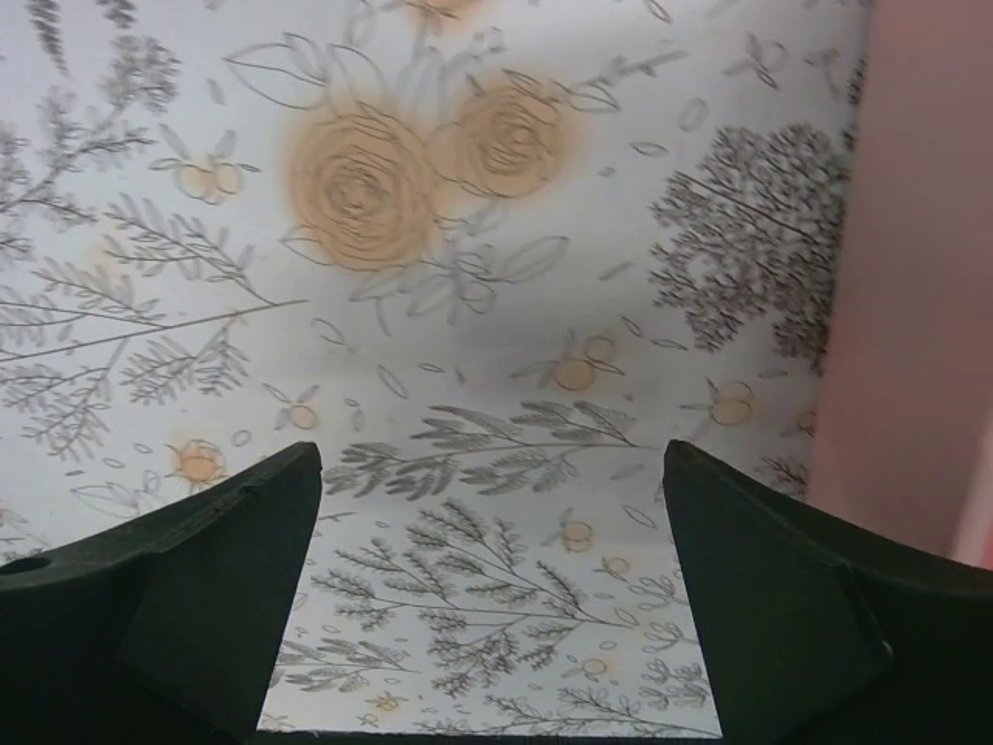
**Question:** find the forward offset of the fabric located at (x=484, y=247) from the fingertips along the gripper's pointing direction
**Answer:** Approximately 5 centimeters

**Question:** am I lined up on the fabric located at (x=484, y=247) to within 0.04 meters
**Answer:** Yes

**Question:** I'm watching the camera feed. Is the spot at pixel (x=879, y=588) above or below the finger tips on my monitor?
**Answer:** Below

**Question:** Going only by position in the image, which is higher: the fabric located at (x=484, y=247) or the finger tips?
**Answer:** The fabric located at (x=484, y=247)

